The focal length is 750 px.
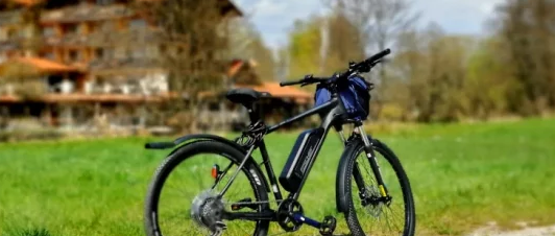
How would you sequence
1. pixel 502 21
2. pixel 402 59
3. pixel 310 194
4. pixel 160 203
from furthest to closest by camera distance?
pixel 502 21
pixel 402 59
pixel 310 194
pixel 160 203

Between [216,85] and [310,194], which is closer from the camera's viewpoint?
[310,194]

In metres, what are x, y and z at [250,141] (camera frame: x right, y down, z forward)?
(-0.18, 0.15, 4.91)

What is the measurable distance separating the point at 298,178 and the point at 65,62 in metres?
50.6

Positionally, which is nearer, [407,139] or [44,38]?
[407,139]

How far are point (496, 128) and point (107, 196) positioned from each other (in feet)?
110

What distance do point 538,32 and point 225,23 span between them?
1698 inches

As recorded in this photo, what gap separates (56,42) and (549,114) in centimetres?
4292

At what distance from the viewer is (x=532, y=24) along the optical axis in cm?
7137

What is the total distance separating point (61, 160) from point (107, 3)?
129 feet

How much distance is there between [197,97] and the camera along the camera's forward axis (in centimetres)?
3638

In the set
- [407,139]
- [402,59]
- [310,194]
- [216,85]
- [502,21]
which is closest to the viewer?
[310,194]

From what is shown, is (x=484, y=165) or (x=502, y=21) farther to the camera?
(x=502, y=21)

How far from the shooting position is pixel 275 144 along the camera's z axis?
478 inches

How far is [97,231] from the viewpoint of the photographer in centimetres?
657

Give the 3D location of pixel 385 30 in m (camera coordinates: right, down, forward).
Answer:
(6.14, -5.01, 43.91)

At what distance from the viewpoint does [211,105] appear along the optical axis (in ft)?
120

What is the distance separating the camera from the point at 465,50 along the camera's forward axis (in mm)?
64891

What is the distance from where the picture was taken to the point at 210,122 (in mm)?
36897

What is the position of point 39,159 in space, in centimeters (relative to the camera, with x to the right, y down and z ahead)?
(-531, 93, 1645)

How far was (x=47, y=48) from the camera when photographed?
2049 inches

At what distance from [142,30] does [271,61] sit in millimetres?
7594

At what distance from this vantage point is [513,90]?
69.1 metres
